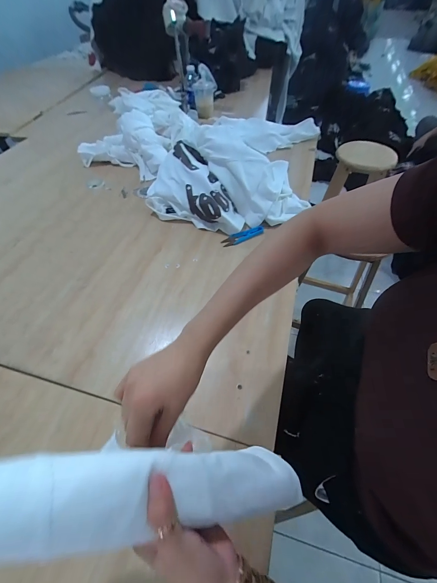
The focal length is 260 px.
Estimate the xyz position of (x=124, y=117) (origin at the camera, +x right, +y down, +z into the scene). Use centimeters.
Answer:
(-33.2, -61.8, 91.2)

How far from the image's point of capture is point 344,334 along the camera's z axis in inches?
23.93

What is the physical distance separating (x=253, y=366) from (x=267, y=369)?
0.086 feet

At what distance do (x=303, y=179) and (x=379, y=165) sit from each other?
1.610 ft

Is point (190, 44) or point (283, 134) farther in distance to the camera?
point (190, 44)

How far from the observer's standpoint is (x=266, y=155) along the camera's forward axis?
96.1 centimetres

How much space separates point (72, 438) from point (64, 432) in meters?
0.02

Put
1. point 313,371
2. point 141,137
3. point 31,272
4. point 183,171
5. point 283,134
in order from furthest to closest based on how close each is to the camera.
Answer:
point 283,134, point 141,137, point 183,171, point 31,272, point 313,371

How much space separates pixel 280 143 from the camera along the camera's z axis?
0.96 m

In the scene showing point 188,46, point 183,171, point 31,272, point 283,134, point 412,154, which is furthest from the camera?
point 412,154

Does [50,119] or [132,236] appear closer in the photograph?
[132,236]

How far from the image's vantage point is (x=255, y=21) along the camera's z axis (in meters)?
1.52

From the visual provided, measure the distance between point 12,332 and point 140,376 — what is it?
0.45 m

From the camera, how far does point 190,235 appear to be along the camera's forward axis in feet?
2.29

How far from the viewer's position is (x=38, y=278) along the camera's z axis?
0.61m

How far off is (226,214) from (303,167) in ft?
1.97

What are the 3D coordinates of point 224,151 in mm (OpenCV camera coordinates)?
(17, -377, 695)

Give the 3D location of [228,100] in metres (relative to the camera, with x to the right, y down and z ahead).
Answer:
(0.057, -1.108, 1.496)

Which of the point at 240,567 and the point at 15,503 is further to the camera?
the point at 240,567

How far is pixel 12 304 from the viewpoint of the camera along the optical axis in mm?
563

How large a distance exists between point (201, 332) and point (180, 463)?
120mm

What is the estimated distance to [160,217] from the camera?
0.73m

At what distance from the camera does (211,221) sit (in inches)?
27.17
